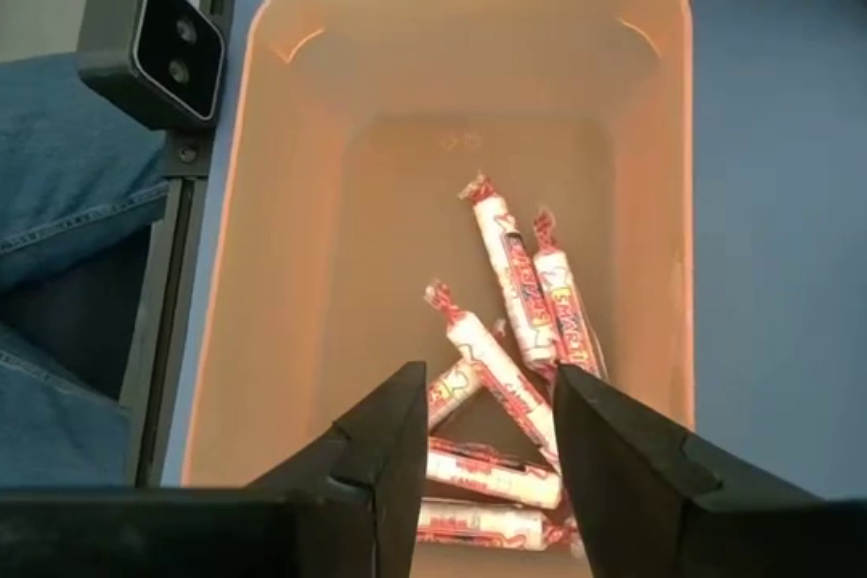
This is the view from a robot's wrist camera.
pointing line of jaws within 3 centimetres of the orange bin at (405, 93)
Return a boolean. False
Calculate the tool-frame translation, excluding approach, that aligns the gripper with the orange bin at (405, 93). Left: 2.8 centimetres, then up: 5.7 centimetres
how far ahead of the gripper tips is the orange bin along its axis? 12.2 centimetres
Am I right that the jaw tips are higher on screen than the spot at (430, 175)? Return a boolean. False
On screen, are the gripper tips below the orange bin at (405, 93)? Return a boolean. True
